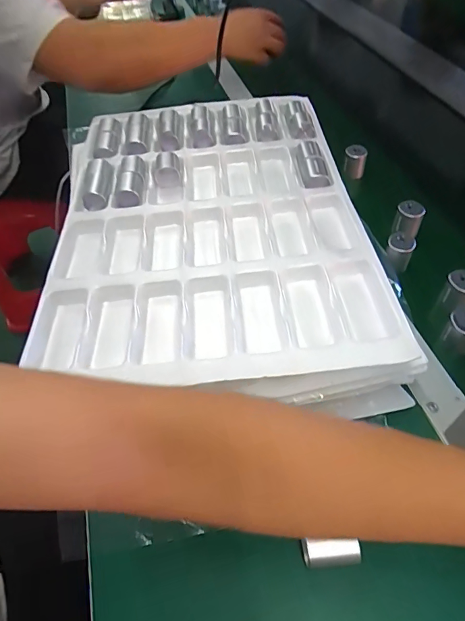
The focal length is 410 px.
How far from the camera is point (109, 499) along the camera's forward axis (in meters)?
0.206

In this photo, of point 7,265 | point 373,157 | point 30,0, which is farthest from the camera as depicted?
point 373,157

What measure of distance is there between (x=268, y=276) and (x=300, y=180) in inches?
5.93

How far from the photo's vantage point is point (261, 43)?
0.684 metres

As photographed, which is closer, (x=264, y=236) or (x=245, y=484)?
(x=245, y=484)

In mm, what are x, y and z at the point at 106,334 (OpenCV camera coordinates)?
(-126, 24, 410)

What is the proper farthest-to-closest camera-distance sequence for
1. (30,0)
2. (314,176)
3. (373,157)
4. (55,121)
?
(373,157), (55,121), (30,0), (314,176)

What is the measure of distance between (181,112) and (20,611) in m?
0.628

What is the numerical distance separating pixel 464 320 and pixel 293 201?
0.689 ft

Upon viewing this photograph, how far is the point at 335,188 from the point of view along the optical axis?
0.461 m

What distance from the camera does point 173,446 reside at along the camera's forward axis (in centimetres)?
20.8

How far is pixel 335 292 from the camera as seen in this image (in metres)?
0.362

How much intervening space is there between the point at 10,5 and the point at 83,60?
0.115 metres

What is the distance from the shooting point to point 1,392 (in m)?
0.182

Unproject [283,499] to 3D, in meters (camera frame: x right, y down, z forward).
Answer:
(0.027, 0.100, 0.220)

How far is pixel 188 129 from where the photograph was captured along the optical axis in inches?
21.82

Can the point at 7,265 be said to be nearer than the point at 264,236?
No

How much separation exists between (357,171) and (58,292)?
1.424 feet

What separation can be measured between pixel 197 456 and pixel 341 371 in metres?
0.150

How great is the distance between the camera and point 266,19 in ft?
2.197

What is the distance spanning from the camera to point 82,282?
396 millimetres

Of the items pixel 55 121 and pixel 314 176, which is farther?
pixel 55 121

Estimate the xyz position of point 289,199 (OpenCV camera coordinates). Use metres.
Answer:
(0.064, -0.124, 0.456)
